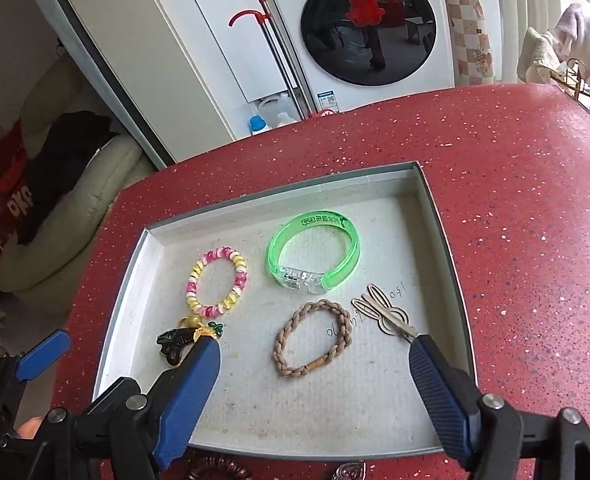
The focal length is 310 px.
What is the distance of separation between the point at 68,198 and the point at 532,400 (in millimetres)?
1191

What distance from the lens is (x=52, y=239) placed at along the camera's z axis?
820mm

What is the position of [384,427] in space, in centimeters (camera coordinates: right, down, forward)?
(5.2, 11.0, 15.0)

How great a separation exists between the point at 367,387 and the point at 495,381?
83mm

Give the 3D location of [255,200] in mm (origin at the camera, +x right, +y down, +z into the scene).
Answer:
(-36, -36, 275)

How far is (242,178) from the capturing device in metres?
0.360

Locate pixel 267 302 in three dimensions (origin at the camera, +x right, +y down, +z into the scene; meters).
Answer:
(-0.021, 0.048, 0.233)

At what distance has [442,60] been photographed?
92.7 cm

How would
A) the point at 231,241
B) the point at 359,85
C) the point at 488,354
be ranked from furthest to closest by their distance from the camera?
the point at 359,85 > the point at 231,241 > the point at 488,354

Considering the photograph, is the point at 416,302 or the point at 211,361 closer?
the point at 211,361

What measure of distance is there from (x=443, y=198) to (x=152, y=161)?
1.120m

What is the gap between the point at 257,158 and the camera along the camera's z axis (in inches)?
14.96

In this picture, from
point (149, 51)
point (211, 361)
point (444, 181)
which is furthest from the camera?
point (149, 51)

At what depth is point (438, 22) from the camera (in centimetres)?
80.6

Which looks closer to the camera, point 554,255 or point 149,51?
point 554,255

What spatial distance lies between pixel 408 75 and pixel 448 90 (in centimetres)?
82.4

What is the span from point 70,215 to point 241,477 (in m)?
0.956

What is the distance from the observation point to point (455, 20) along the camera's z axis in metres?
0.815

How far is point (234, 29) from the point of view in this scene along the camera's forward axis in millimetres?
925

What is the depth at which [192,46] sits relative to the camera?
0.773 m

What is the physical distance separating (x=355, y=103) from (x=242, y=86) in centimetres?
46.3

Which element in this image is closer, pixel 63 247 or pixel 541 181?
pixel 541 181

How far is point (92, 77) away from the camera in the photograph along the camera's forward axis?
0.753 metres
